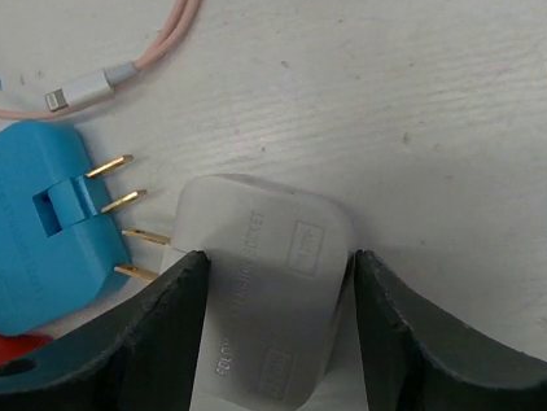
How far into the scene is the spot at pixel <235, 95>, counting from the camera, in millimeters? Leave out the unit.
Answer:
160
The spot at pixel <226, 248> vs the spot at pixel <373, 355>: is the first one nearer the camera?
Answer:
no
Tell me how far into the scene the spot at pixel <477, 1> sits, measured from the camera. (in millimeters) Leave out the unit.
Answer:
135
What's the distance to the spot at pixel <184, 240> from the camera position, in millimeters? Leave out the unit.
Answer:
155
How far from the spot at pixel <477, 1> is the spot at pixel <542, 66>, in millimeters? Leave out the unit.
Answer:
26
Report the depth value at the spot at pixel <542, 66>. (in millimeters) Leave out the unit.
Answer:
131
